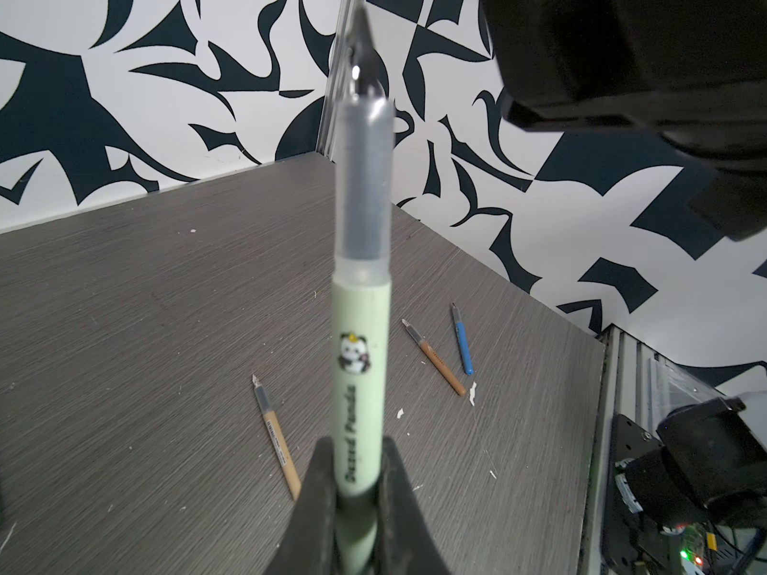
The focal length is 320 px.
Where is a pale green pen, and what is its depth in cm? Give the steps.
Pixel: (361, 349)
Edges: (332, 287), (390, 289)
Apparent size = √((390 - 332)² + (289 - 287)²) = 58 px
Physical size ≈ 1.1 cm
Depth = focal length × physical size / apparent size = 320 × 1.1 / 58 = 6.1 cm
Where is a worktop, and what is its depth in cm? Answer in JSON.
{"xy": [129, 298], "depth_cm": 38.6}
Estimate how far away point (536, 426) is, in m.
0.412
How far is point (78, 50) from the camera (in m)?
0.399
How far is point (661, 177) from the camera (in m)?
0.487
